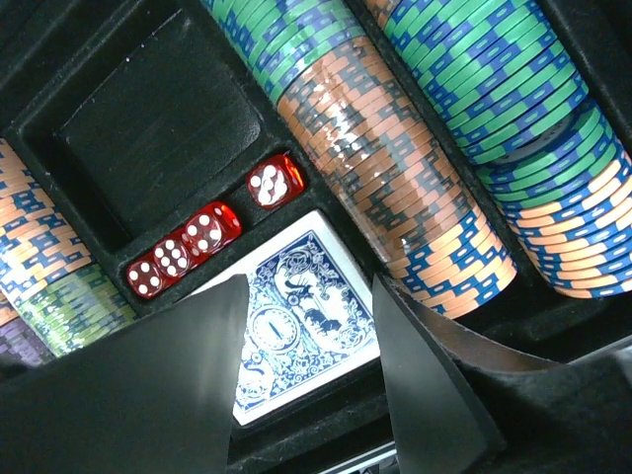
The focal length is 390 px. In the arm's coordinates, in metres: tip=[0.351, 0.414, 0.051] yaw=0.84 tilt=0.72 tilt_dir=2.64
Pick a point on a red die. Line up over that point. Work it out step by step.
Red die: pixel (275, 182)
Going straight down, the gripper lands at: (312, 277)
Gap right in the image ≈ -0.015 m
Gap up in the image ≈ 0.039 m
Image right, in the arm's axes = (cos(yaw), sin(yaw)) = (cos(0.84), sin(0.84)) = (0.667, 0.745)
Image up, in the arm's axes = (-sin(yaw), cos(yaw)) = (-0.745, 0.667)
Move = gap right × image right + gap up × image up = -0.015 × (0.667, 0.745) + 0.039 × (-0.745, 0.667) = (-0.039, 0.015) m
New position = tip + move = (0.351, 0.414) + (-0.039, 0.015) = (0.312, 0.429) m
Length of the move = √((-0.039)² + 0.015²) = 0.042 m
Lined up already (within 0.02 m)? 0.042 ≥ 0.02, so no
